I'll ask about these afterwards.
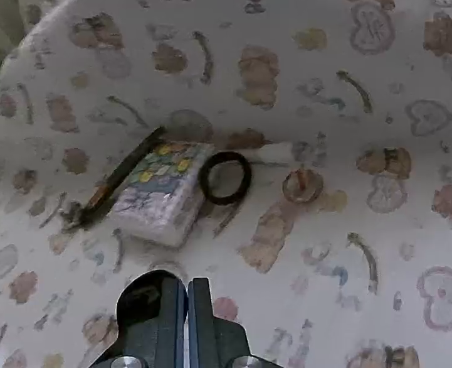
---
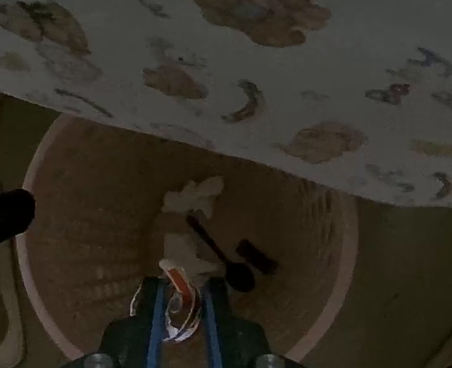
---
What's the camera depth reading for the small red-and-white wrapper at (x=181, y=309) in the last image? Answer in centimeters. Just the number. 11.8
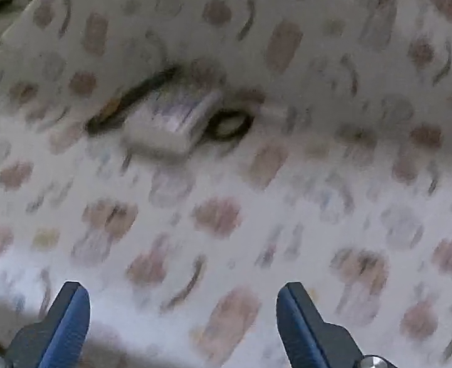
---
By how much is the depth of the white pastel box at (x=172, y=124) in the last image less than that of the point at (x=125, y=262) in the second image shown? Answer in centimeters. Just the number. 12.7
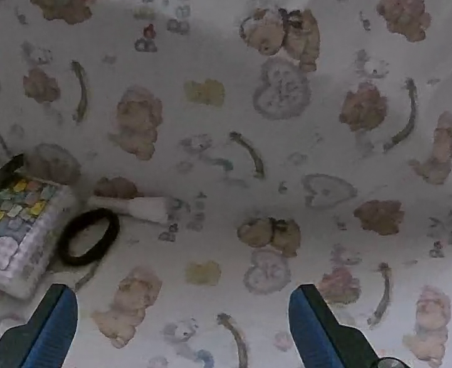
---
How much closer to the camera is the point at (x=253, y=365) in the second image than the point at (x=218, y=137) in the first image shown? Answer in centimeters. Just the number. 20.5
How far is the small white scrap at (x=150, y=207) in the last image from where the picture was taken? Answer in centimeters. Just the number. 23.2
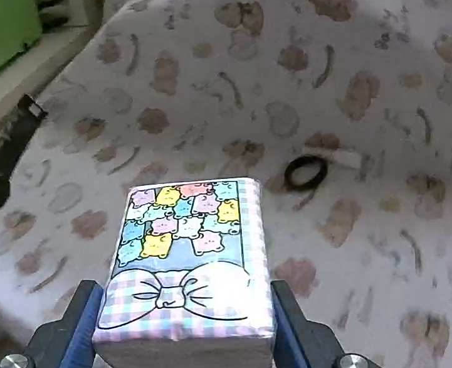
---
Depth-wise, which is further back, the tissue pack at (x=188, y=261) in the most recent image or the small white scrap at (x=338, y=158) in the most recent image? small white scrap
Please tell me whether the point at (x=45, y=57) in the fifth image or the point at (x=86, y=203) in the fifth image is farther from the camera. point at (x=45, y=57) in the fifth image
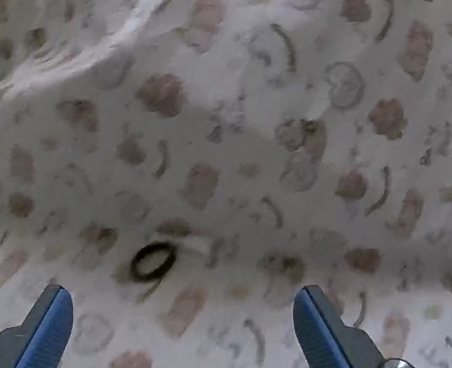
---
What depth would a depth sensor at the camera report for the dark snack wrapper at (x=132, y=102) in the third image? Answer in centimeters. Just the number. 31.6
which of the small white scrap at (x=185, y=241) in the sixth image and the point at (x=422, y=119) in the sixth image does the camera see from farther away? small white scrap at (x=185, y=241) in the sixth image
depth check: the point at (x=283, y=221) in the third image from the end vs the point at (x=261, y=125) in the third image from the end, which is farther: point at (x=283, y=221) in the third image from the end
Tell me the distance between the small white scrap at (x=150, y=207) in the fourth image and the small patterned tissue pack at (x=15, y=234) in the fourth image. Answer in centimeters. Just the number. 8.3
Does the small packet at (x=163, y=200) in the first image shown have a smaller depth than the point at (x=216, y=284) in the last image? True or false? true
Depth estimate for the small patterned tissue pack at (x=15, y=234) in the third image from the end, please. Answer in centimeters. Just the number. 19.2
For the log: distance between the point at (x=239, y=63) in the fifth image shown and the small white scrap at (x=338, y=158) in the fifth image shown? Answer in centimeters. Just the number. 11.5
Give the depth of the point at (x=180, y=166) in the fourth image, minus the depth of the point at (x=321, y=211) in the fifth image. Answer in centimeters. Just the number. -7.9
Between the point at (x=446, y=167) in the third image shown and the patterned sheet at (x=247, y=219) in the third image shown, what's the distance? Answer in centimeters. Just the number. 18.7
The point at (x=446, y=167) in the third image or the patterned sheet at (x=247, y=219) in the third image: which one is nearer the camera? patterned sheet at (x=247, y=219) in the third image
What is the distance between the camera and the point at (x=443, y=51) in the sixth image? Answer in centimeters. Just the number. 25.9
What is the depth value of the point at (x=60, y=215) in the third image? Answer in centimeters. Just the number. 25.2
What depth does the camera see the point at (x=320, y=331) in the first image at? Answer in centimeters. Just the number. 18.8
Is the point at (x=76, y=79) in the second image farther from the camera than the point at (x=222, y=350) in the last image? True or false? false
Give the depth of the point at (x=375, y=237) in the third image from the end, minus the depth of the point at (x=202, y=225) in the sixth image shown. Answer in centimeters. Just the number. -10.1
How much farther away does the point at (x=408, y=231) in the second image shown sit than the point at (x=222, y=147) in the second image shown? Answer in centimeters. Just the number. 26.4
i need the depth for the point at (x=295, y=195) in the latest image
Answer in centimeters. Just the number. 27.7
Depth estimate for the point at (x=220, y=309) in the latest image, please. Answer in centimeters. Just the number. 28.7
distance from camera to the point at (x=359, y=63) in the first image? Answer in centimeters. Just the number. 20.1
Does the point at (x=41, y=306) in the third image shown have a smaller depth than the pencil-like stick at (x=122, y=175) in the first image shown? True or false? true
